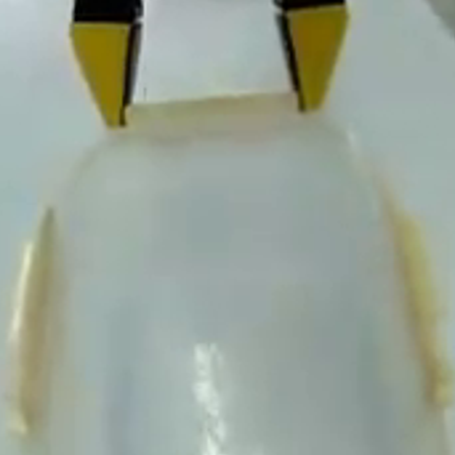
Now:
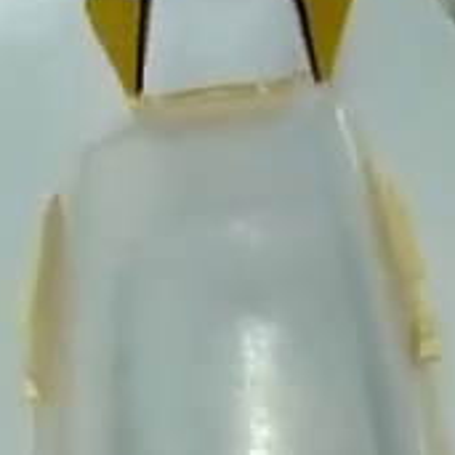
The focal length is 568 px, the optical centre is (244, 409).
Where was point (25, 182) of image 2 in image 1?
[23, 203]
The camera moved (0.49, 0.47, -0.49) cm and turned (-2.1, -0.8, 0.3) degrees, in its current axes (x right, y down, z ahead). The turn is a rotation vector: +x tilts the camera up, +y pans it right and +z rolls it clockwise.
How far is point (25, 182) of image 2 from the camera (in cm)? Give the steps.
In image 1: (23, 203)
Lens distortion: too large to triangulate
Estimated depth ~ 27.7 cm
